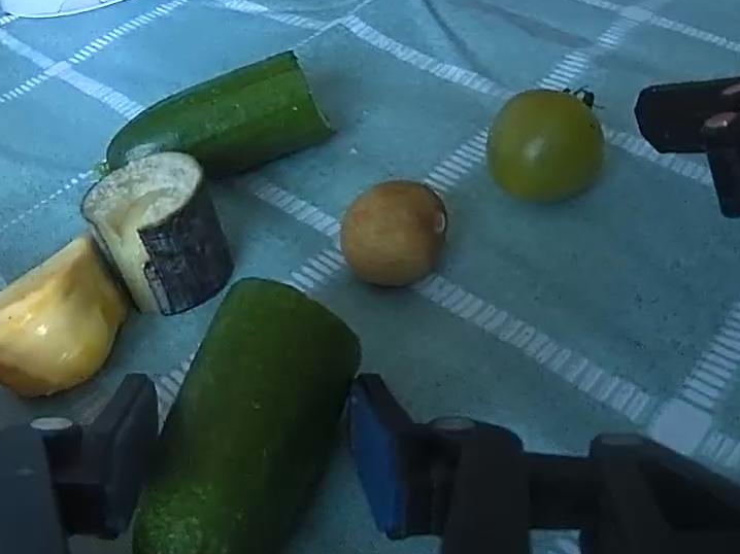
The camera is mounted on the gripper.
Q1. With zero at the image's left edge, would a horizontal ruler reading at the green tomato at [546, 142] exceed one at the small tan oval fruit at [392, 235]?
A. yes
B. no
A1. A

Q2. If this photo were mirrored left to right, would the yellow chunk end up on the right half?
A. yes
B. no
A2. A

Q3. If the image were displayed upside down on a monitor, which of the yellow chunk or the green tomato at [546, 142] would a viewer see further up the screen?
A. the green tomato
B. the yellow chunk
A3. B

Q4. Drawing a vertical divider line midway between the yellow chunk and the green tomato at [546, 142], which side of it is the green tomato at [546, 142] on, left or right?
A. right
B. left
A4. A

